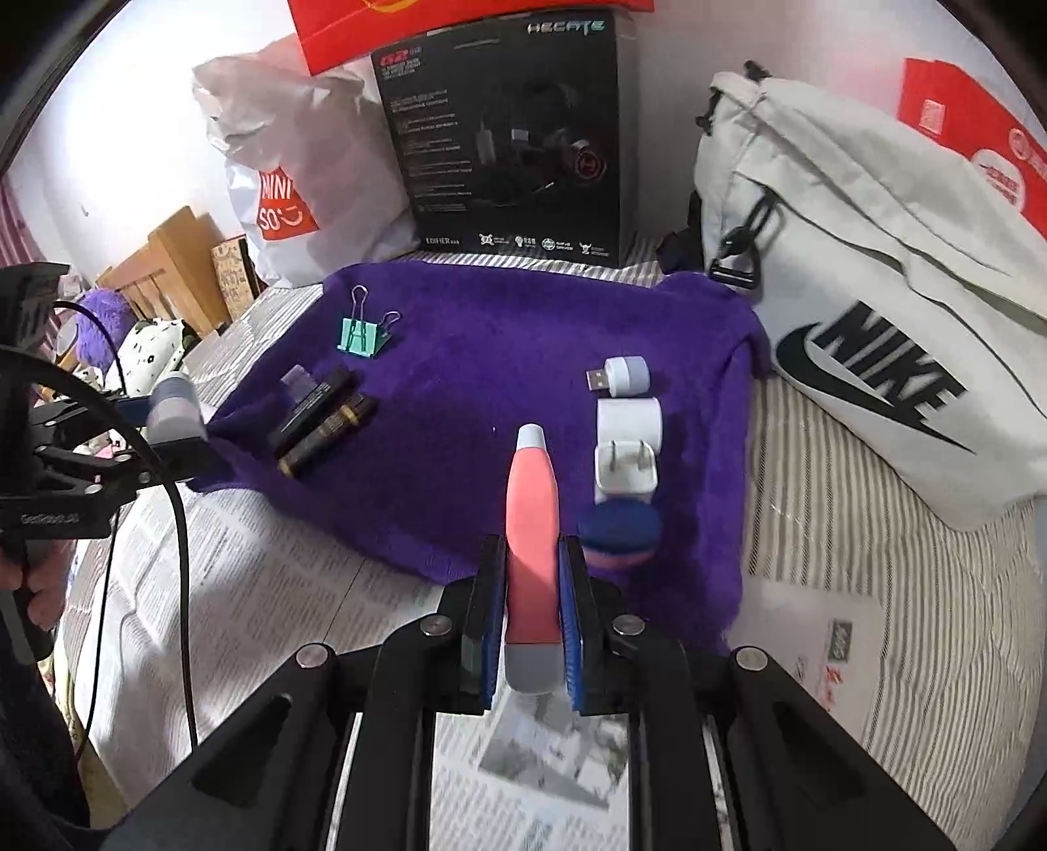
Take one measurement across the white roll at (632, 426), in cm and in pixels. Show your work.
Actual span ≈ 3.3 cm
Endpoints: (597, 426), (662, 426)
Span in the image = 662 - 597 = 65 px
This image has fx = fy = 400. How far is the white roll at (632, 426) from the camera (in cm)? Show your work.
Depth = focal length * actual span / span in the image = 400 * 3.3 / 65 = 20.3 cm
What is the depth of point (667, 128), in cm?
27.1
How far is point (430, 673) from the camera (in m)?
0.07
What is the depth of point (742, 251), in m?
0.19
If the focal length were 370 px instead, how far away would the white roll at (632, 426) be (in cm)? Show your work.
Depth = focal length * actual span / span in the image = 370 * 3.3 / 65 = 18.8 cm
